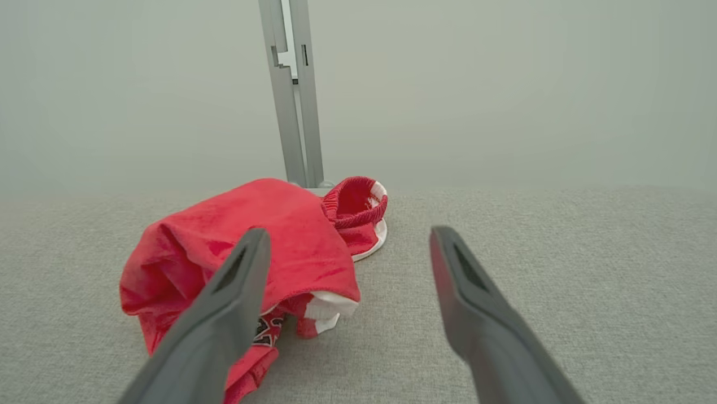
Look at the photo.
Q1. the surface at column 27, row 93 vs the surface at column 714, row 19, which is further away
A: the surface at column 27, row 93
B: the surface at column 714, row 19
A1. A

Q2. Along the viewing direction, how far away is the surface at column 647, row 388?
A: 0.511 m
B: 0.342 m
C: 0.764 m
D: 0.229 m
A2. D

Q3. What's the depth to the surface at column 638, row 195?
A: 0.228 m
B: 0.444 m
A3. B

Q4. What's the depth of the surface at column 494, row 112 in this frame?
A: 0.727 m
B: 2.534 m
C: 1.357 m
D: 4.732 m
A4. A

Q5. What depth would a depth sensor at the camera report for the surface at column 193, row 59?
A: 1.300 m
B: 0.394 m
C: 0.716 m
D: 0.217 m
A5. C

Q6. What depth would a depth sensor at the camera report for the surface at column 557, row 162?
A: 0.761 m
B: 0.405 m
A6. A

